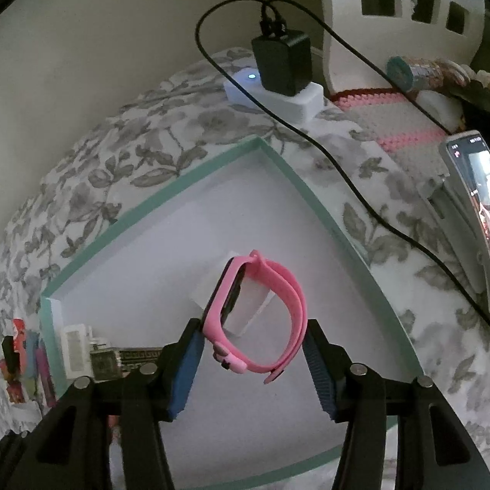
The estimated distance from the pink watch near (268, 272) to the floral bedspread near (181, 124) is 24 cm.
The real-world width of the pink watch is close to 5 cm.
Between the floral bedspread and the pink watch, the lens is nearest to the pink watch.
